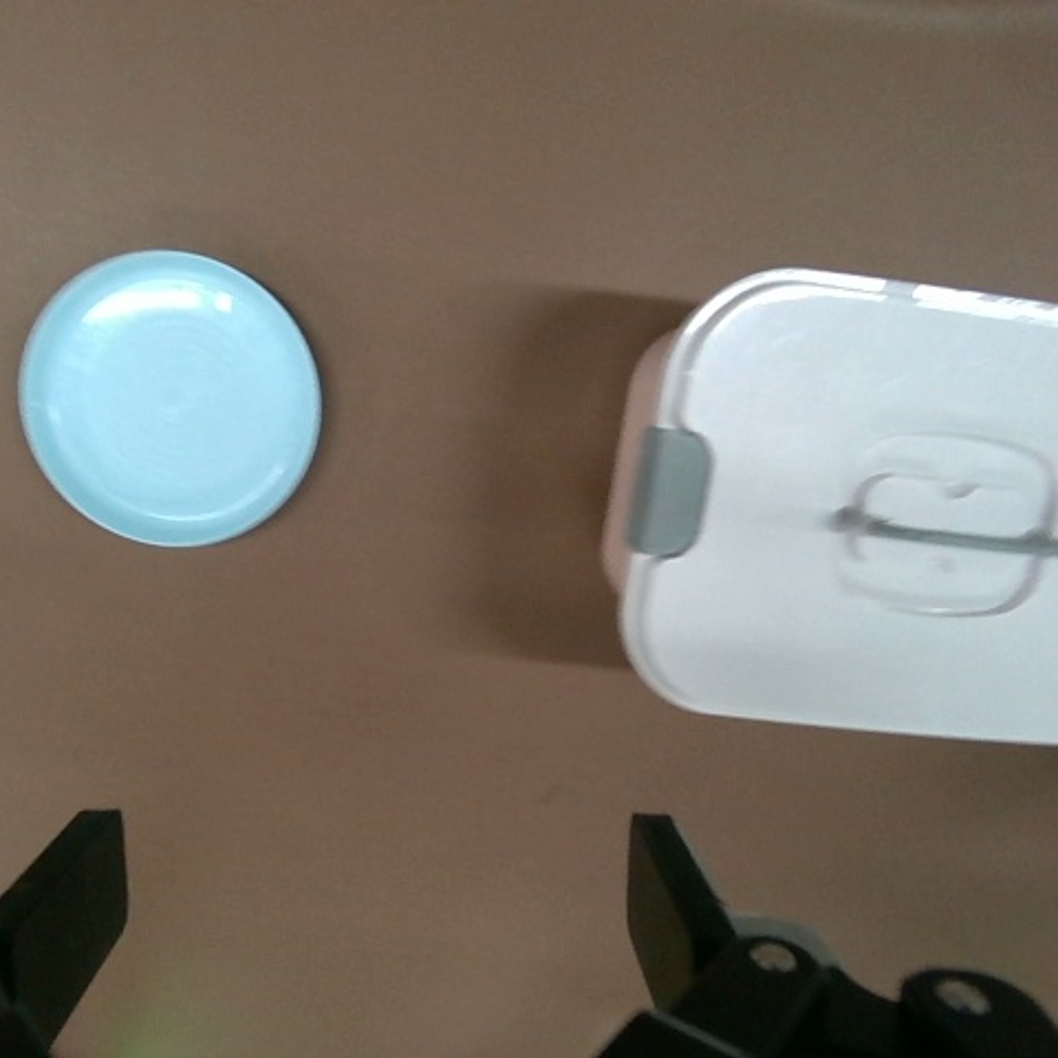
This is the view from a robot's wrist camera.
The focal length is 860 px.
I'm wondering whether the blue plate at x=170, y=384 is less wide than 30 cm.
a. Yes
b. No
a. Yes
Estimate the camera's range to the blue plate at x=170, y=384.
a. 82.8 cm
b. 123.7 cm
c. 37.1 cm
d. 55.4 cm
d. 55.4 cm
